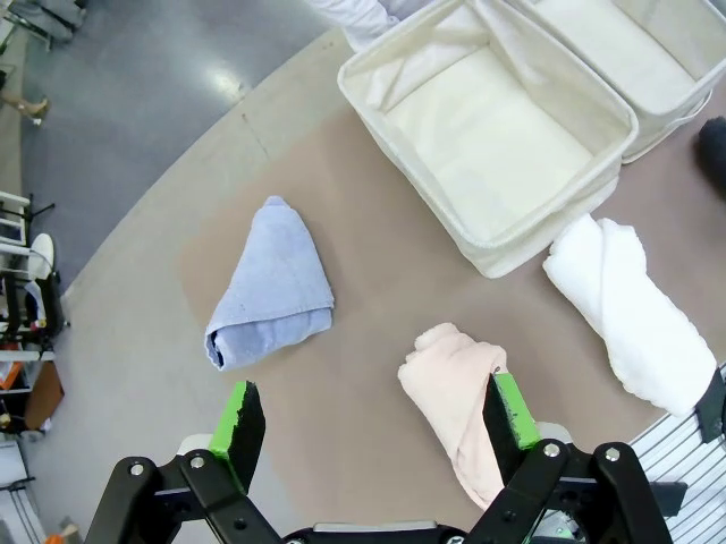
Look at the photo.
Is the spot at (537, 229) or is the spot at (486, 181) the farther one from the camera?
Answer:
spot at (486, 181)
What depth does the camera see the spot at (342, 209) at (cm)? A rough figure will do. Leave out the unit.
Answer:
55
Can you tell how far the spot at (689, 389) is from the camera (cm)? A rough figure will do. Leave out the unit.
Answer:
31
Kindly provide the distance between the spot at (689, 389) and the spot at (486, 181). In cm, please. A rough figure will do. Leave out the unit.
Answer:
34
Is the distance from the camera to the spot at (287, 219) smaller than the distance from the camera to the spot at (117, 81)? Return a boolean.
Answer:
True
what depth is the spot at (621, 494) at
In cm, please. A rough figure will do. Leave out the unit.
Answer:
7
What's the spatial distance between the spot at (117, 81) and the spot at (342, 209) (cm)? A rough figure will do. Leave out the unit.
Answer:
263
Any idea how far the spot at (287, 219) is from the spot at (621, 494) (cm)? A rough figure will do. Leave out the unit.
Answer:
50
